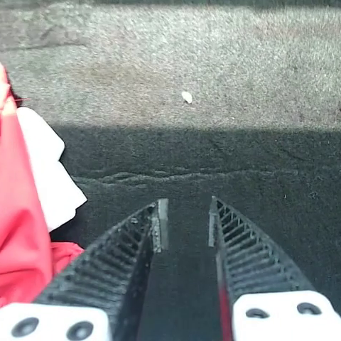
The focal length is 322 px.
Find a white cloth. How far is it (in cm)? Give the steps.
Location: (44, 170)
Endpoints: (38, 114), (69, 220)
Size in pixels = √((69 − 38)² + (220 − 114)²) = 110 px
Real size ≈ 8.7 cm
Distance = focal length × real size / size in pixels = 322 × 8.7 / 110 = 25.5 cm
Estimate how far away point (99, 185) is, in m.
0.268
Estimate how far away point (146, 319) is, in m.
0.282
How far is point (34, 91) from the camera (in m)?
0.257
